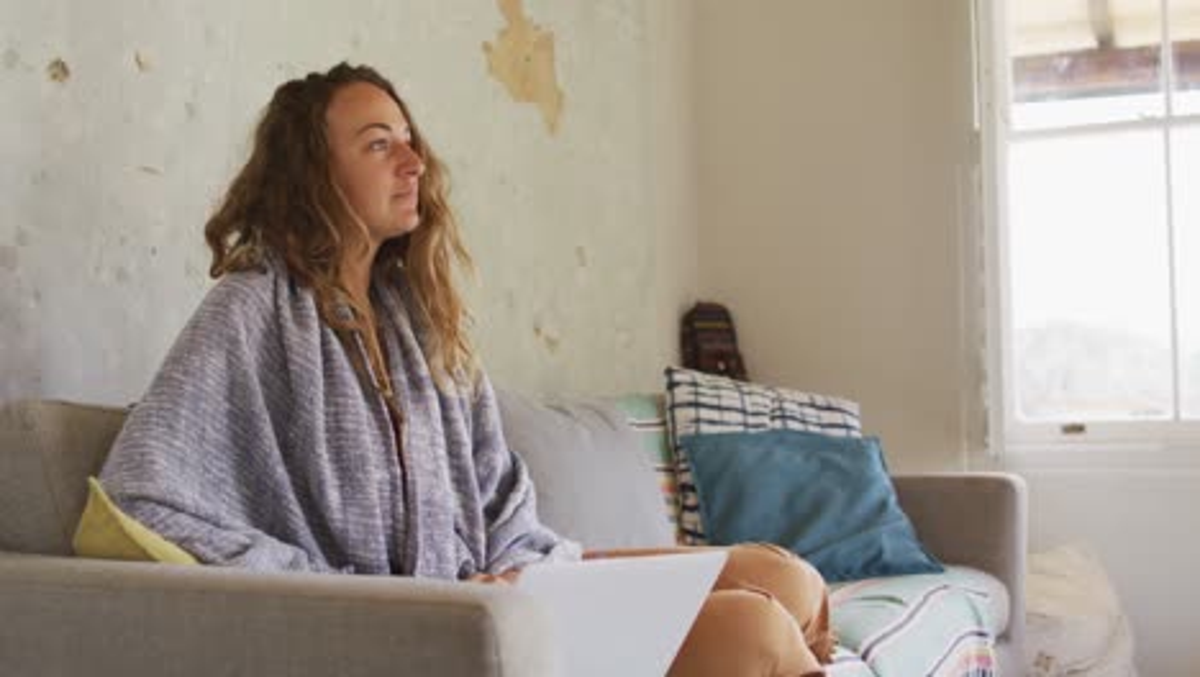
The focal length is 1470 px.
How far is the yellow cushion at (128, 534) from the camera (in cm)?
137.5
